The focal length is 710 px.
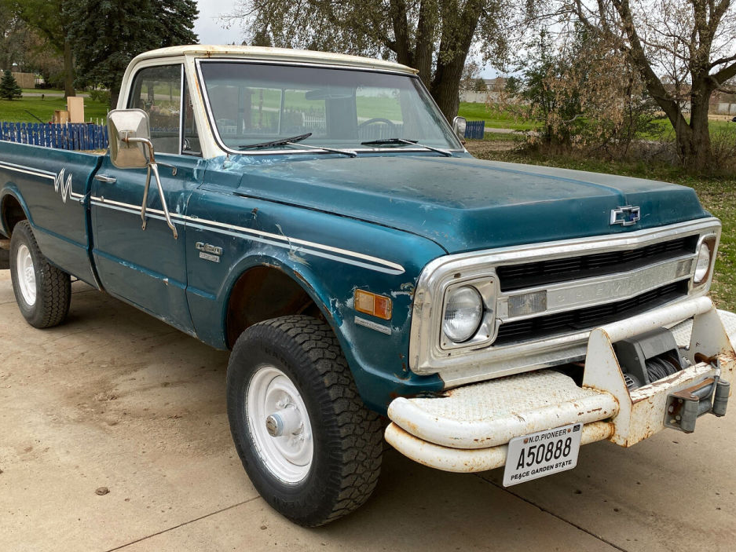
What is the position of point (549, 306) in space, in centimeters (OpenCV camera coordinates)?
(67, 11, 268)

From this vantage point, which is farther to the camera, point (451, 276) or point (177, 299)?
point (177, 299)

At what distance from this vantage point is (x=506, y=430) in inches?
91.1

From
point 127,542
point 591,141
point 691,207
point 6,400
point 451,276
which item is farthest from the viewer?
point 591,141

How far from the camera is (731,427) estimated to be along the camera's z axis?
4124 millimetres

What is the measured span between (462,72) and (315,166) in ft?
51.2

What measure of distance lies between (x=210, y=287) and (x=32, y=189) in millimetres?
2455

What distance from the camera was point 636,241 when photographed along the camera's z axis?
291cm

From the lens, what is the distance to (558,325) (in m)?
2.80

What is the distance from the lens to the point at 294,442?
3.04 m

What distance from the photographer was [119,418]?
389cm

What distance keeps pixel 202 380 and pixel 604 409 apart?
2714 millimetres

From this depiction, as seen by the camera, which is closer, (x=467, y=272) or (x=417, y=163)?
(x=467, y=272)

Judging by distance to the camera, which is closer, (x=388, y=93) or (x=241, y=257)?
(x=241, y=257)

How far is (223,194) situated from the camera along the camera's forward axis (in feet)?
10.8

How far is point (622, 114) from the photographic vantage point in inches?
607

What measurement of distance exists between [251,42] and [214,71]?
46.2ft

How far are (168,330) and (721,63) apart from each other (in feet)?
43.8

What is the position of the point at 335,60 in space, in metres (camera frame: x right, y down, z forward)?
(-0.19, -1.26, 4.14)

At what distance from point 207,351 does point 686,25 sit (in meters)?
12.7

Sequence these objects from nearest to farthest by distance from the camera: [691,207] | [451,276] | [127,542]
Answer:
[451,276]
[127,542]
[691,207]

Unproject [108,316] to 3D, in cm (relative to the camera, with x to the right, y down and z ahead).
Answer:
(-212, 33, 571)

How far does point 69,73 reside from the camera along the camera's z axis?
47.3m
